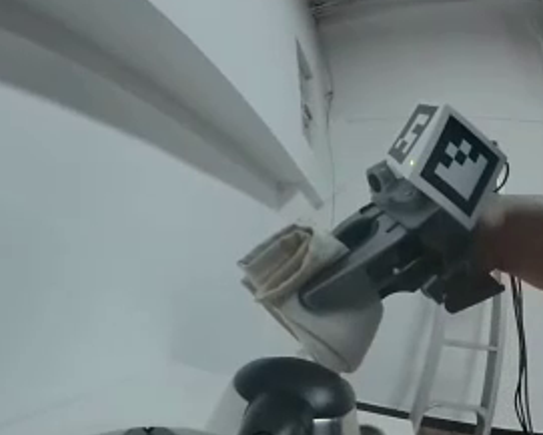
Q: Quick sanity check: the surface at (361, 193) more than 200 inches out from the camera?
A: No.
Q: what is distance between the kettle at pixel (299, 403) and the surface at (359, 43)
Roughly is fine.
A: 274 centimetres.
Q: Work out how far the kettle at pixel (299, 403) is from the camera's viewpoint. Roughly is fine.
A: 16 centimetres.
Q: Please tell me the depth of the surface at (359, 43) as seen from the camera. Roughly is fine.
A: 238 centimetres.
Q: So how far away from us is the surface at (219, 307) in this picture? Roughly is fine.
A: 99 centimetres.
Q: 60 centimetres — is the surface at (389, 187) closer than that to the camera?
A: Yes.
